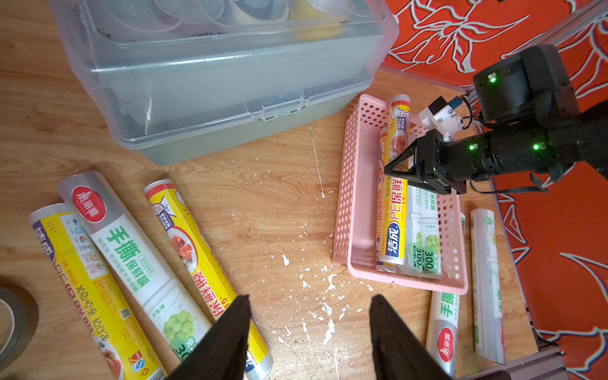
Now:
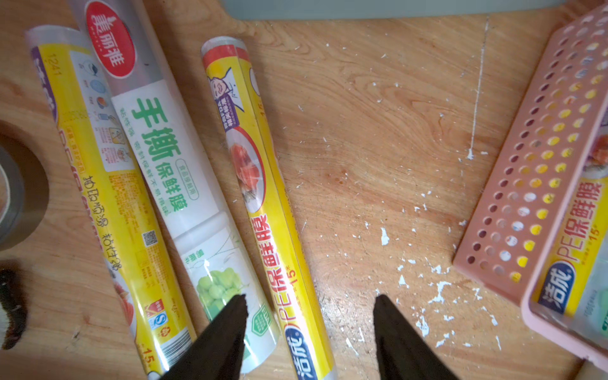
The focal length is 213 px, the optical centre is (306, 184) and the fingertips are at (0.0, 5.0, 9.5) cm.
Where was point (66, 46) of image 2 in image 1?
[58, 214]
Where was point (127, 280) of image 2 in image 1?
[113, 344]
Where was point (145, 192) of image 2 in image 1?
[116, 285]
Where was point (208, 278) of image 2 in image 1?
[170, 321]
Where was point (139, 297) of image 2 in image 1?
[123, 353]
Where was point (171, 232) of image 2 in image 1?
[140, 302]
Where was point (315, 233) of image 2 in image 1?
[240, 273]
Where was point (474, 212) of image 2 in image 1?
[335, 226]
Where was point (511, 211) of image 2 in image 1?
[347, 218]
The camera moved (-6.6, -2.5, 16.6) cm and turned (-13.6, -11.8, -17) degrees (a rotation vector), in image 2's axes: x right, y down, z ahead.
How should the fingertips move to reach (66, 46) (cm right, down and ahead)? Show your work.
Same point in image 1: (58, 214)
Lens distortion: small
Corrected for the turn = (58, 214) rotated by (13.6, 11.8, 17) degrees = (145, 106)
Shift in x = 145 − 66 = 79 px
Pixels from centre = 145 − 306 = -161 px
Depth = (focal length × move right − pixels from centre × move ahead) / shift = (213 × (-6.6) − (-161) × 16.6) / 79 = (-1405.8 − (-2672.6)) / 79 = 1266.8 / 79 = 16.0 cm
Right of the camera ≈ -18.1 cm
Down from the camera ≈ -9.7 cm
Offset = (right, down, depth) − fingertips = (-18.1, -9.7, 16.0) − (0.0, 5.0, 9.5) = (-18.1, -14.7, 6.5) cm
Between the fingers? no
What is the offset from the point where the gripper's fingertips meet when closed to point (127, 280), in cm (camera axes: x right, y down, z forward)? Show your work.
Same point in image 1: (113, 344)
Lens distortion: small, but non-square pixels can throw off triangulation
Estimated depth ≈ 16.6 cm
Right of the camera ≈ -14.1 cm
Down from the camera ≈ 7.0 cm
Offset = (right, down, depth) − fingertips = (-14.1, 7.0, 16.6) − (0.0, 5.0, 9.5) = (-14.1, 2.0, 7.1) cm
Between the fingers? no
